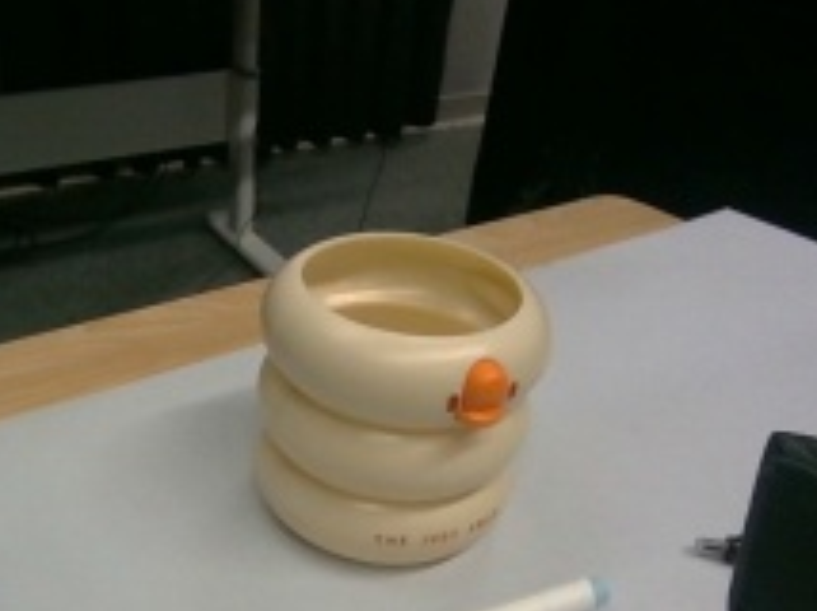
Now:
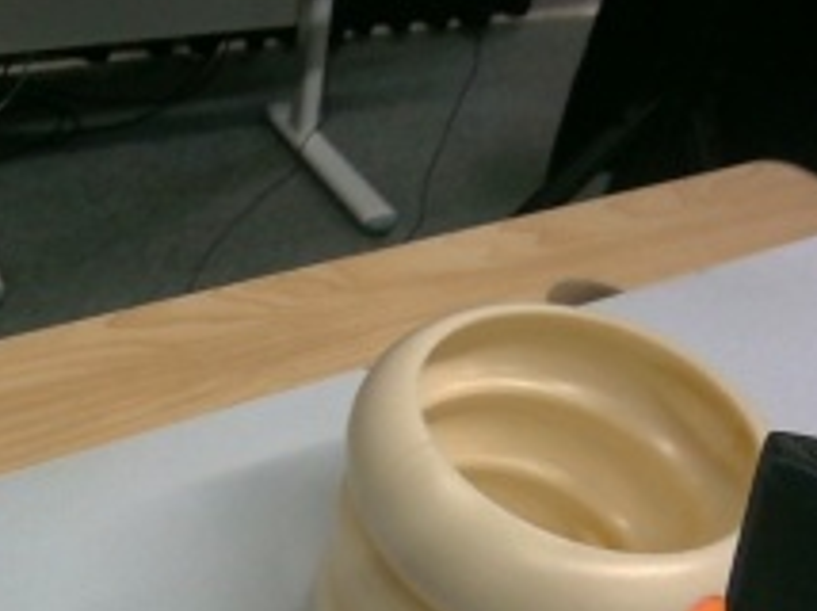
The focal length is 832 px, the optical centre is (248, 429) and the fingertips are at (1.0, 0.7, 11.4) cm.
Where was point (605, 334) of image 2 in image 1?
[432, 249]
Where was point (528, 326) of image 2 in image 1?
[380, 250]
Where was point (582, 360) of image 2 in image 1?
[419, 273]
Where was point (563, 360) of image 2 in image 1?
[406, 274]
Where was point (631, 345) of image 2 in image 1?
[450, 255]
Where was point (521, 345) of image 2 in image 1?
[379, 268]
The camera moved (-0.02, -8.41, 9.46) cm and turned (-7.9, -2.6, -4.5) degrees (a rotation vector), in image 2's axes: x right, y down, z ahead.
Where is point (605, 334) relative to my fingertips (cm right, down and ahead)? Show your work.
Same point in image 1: (432, 249)
Lens distortion: small
With the camera's turn undone = (432, 249) rotated by (7.9, 2.6, 4.5) degrees = (499, 139)
Parallax in y = 139 - 334 = -195 px
Pixels from centre = 139 - 429 = -290 px
Depth = (focal length * move down - pixels from centre * move ahead) / parallax = (832 * (-8.41) - (-290) * 9.46) / (-195) = (-6997.12 - (-2743.4)) / (-195) = -4253.72 / (-195) = 21.8 cm
Right of the camera = (x - centre x) * depth / focal length = (605 - 248) * 21.8 / 832 = 9.4 cm
Down from the camera = (y - centre y) * depth / focal length = (334 - 429) * 21.8 / 832 = -2.5 cm
Offset = (right, down, depth) - fingertips = (9.4, -2.5, 21.8) - (1.0, 0.7, 11.4) = (8.4, -3.2, 10.4) cm
Between the fingers? no
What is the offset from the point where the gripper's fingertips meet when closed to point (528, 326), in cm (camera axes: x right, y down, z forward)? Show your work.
Same point in image 1: (380, 250)
Lens distortion: small
With the camera's turn undone = (380, 250) rotated by (7.9, 2.6, 4.5) degrees = (444, 137)
Parallax in y = 137 - 326 = -189 px
Pixels from centre = 137 - 429 = -292 px
Depth = (focal length * move down - pixels from centre * move ahead) / parallax = (832 * (-8.41) - (-292) * 9.46) / (-189) = (-6997.12 - (-2762.32)) / (-189) = -4234.8 / (-189) = 22.4 cm
Right of the camera = (x - centre x) * depth / focal length = (528 - 248) * 22.4 / 832 = 7.5 cm
Down from the camera = (y - centre y) * depth / focal length = (326 - 429) * 22.4 / 832 = -2.8 cm
Offset = (right, down, depth) - fingertips = (7.5, -2.8, 22.4) - (1.0, 0.7, 11.4) = (6.5, -3.5, 11.0) cm
Between the fingers? no
